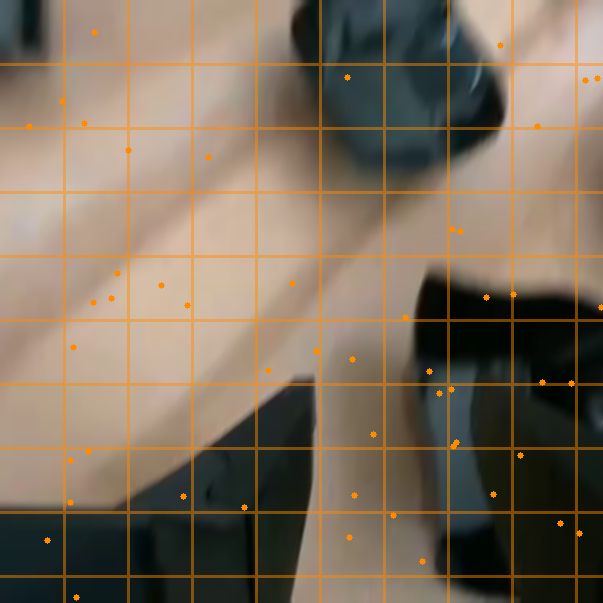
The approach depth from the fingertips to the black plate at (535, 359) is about 5.1 centimeters.
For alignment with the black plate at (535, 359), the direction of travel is right.
